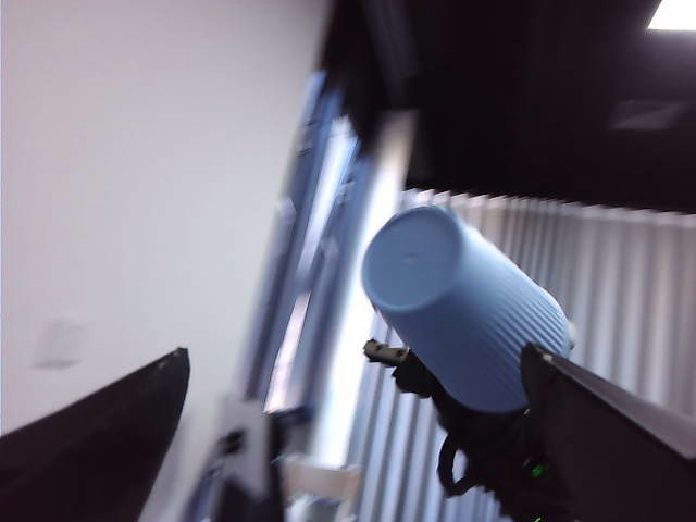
Input: What is the distance between the camera and the spot at column 260, row 463?
A) 72 centimeters B) 139 centimeters C) 37 centimeters
Output: B)
Input: What is the distance between the camera and the spot at column 626, row 239?
A) 84 centimeters B) 153 centimeters C) 46 centimeters D) 280 centimeters
Output: D)
Input: Which object lies further away from the lens, the spot at column 634, row 331 or the spot at column 3, row 418?
A) the spot at column 3, row 418 B) the spot at column 634, row 331
Output: B)
Input: Looking at this photo, would you say the spot at column 146, row 64 is nearer to the camera than the spot at column 673, row 423?
A) Yes B) No
Output: B)
Input: How far is the spot at column 3, row 418 away from the spot at column 634, row 331?
A) 419 centimeters B) 184 centimeters C) 278 centimeters D) 122 centimeters
Output: C)
